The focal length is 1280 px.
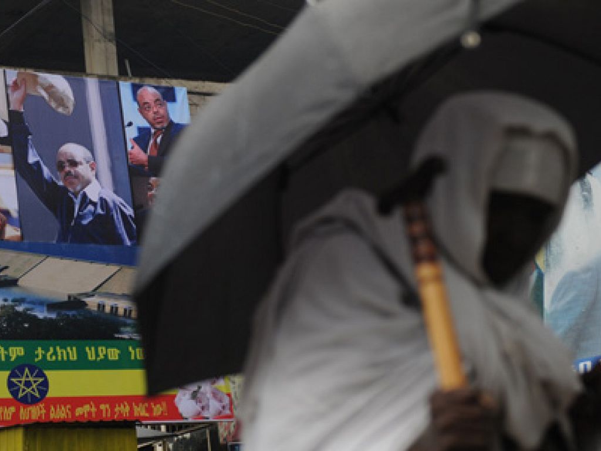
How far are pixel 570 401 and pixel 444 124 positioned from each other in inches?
22.6

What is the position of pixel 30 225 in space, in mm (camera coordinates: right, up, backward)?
(-2636, -3, -12467)

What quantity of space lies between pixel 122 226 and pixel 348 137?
9.88 m

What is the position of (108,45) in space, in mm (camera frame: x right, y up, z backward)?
(-2209, 2074, -14732)

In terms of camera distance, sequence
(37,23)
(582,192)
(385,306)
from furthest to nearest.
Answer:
(37,23) > (582,192) > (385,306)

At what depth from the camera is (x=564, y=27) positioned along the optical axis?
3.15 meters

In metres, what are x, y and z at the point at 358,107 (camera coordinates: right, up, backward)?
(0.14, 0.28, -3.11)

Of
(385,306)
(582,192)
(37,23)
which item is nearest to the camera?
(385,306)

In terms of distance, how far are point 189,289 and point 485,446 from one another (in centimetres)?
100

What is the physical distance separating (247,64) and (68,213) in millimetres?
7580

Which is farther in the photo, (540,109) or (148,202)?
(148,202)

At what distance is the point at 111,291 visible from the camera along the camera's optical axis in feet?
42.2

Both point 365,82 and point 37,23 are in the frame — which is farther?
point 37,23

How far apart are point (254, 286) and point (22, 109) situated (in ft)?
33.4

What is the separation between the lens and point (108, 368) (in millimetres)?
12608

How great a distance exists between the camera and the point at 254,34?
60.0 ft

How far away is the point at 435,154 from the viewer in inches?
96.3

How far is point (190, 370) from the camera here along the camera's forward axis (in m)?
3.04

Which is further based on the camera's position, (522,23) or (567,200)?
(522,23)

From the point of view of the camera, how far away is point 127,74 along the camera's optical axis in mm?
18895

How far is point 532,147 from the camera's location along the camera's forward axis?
2.40 metres

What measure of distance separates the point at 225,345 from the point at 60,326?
9.70 metres

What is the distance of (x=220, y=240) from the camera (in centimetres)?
295
